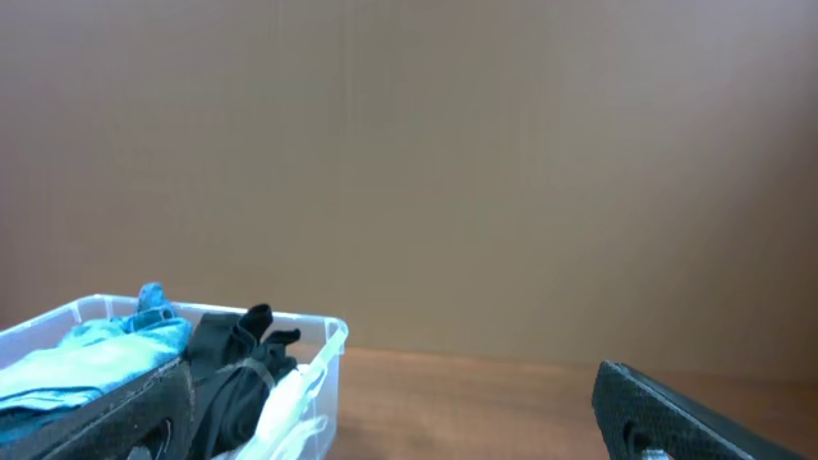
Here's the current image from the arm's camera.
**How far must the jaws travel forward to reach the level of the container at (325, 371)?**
approx. 9.7 inches

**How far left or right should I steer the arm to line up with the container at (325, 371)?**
3.2 inches left

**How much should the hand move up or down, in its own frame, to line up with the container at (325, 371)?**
9.1 inches down

